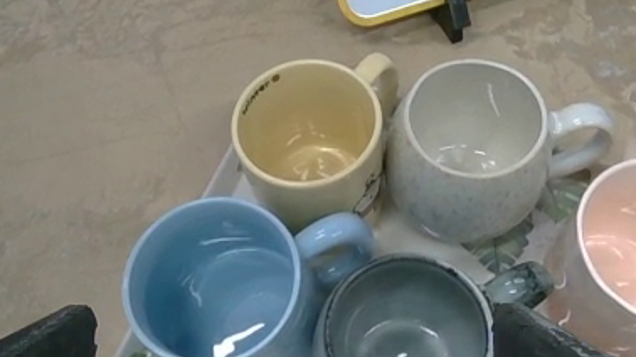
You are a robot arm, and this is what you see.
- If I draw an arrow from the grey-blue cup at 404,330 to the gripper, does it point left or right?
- left
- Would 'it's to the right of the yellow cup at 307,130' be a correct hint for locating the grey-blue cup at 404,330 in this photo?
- yes
